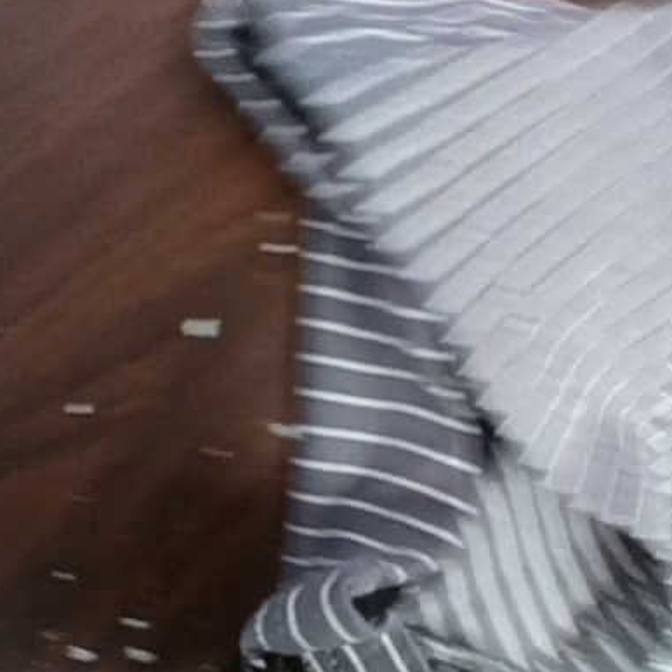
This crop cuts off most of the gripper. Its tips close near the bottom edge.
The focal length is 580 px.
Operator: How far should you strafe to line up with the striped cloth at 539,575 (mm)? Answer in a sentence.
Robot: The left/right displacement of the striped cloth at 539,575 relative to the tool tip is 57 mm to the right.
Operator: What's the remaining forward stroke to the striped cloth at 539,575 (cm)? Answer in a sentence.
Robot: Measured along the approach axis, the fingertips are short of the striped cloth at 539,575 by 1.6 cm.
